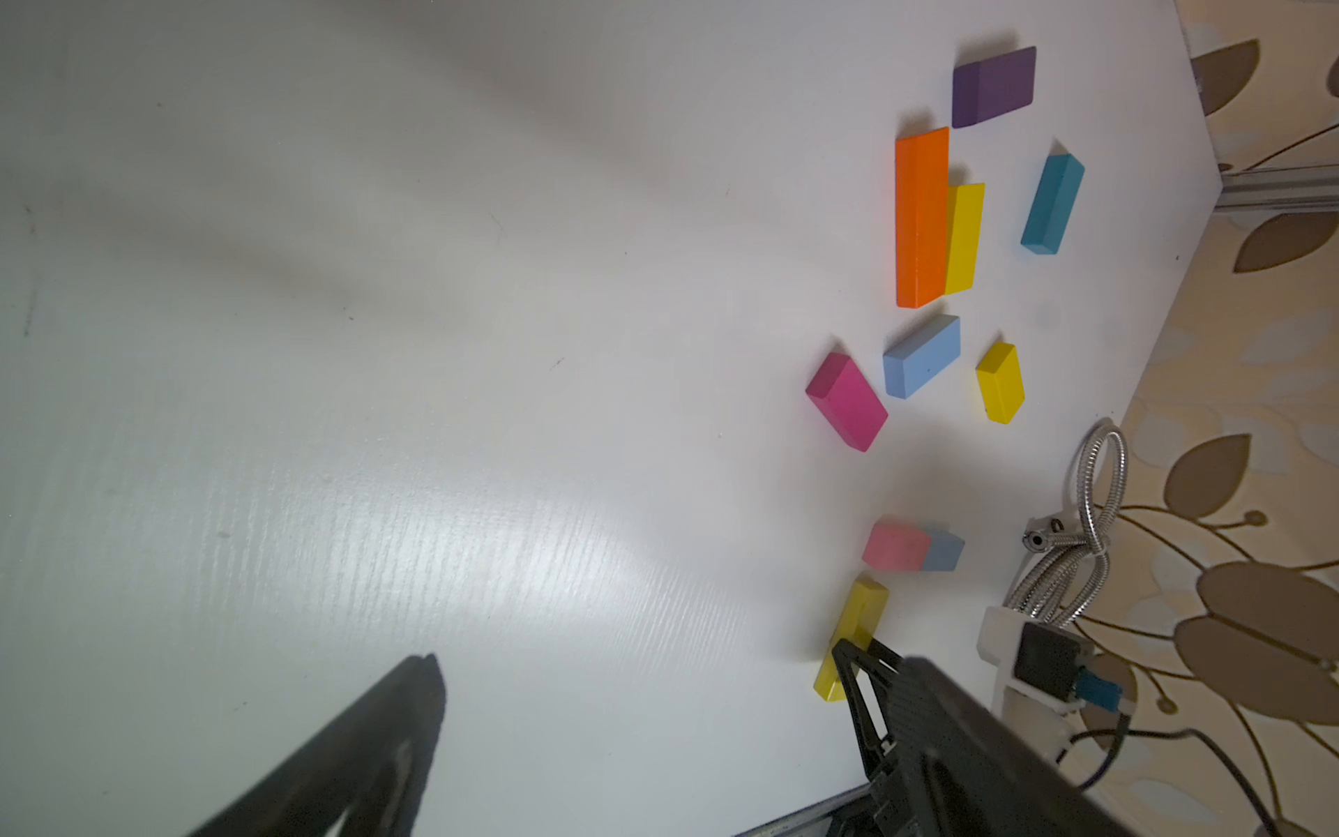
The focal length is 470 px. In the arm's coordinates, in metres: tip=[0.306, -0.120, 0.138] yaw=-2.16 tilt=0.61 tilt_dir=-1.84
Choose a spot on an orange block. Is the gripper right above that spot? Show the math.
Orange block: at (923, 152)
Where the gripper would land: (506, 472)
Error right in the picture ≈ 0.229 m
Error up in the picture ≈ 0.133 m
Picture right, in the arm's axes = (cos(yaw), sin(yaw)) = (cos(-2.16), sin(-2.16)) = (-0.556, -0.831)
Picture up, in the arm's axes = (-sin(yaw), cos(yaw)) = (0.831, -0.556)
Move = error right × picture right + error up × picture up = 0.229 × (-0.556, -0.831) + 0.133 × (0.831, -0.556) = (-0.017, -0.264) m
Goal = tip + move = (0.306, -0.120) + (-0.017, -0.264) = (0.289, -0.384) m
Length of the move = √((-0.017)² + (-0.264)²) = 0.265 m
Lined up (within 0.02 m)? 0.265 ≥ 0.02, so no
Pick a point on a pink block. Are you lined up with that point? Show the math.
Pink block: at (839, 390)
Where the gripper would land: (506, 472)
Error right in the picture ≈ 0.183 m
Error up in the picture ≈ 0.013 m
Picture right, in the arm's axes = (cos(yaw), sin(yaw)) = (cos(-2.16), sin(-2.16)) = (-0.556, -0.831)
Picture up, in the arm's axes = (-sin(yaw), cos(yaw)) = (0.831, -0.556)
Move = error right × picture right + error up × picture up = 0.183 × (-0.556, -0.831) + 0.013 × (0.831, -0.556) = (-0.091, -0.159) m
Goal = tip + move = (0.306, -0.120) + (-0.091, -0.159) = (0.215, -0.279) m
Length of the move = √((-0.091)² + (-0.159)²) = 0.183 m
Lined up (within 0.02 m)? 0.183 ≥ 0.02, so no
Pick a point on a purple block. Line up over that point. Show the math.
Purple block: at (992, 85)
Where the gripper would land: (506, 472)
Error right in the picture ≈ 0.282 m
Error up in the picture ≈ 0.170 m
Picture right, in the arm's axes = (cos(yaw), sin(yaw)) = (cos(-2.16), sin(-2.16)) = (-0.556, -0.831)
Picture up, in the arm's axes = (-sin(yaw), cos(yaw)) = (0.831, -0.556)
Move = error right × picture right + error up × picture up = 0.282 × (-0.556, -0.831) + 0.170 × (0.831, -0.556) = (-0.016, -0.329) m
Goal = tip + move = (0.306, -0.120) + (-0.016, -0.329) = (0.290, -0.449) m
Length of the move = √((-0.016)² + (-0.329)²) = 0.329 m
Already lined up (within 0.02 m)? 0.329 ≥ 0.02, so no
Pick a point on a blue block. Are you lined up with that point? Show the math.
Blue block: at (1062, 176)
Where the gripper would land: (506, 472)
Error right in the picture ≈ 0.392 m
Error up in the picture ≈ 0.135 m
Picture right, in the arm's axes = (cos(yaw), sin(yaw)) = (cos(-2.16), sin(-2.16)) = (-0.556, -0.831)
Picture up, in the arm's axes = (-sin(yaw), cos(yaw)) = (0.831, -0.556)
Move = error right × picture right + error up × picture up = 0.392 × (-0.556, -0.831) + 0.135 × (0.831, -0.556) = (-0.106, -0.401) m
Goal = tip + move = (0.306, -0.120) + (-0.106, -0.401) = (0.200, -0.521) m
Length of the move = √((-0.106)² + (-0.401)²) = 0.415 m
Lined up (within 0.02 m)? 0.415 ≥ 0.02, so no
